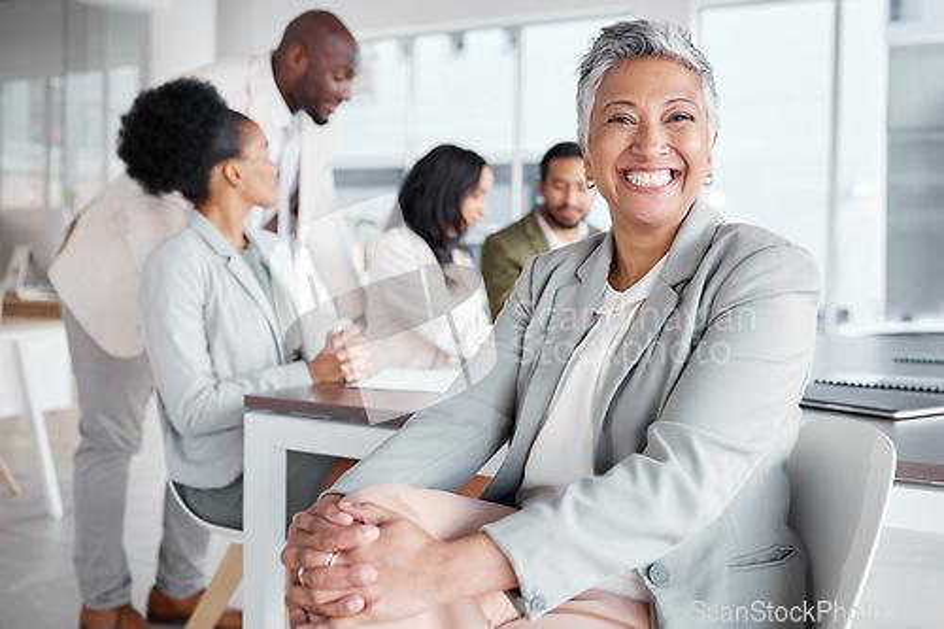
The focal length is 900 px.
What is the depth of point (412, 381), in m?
1.753
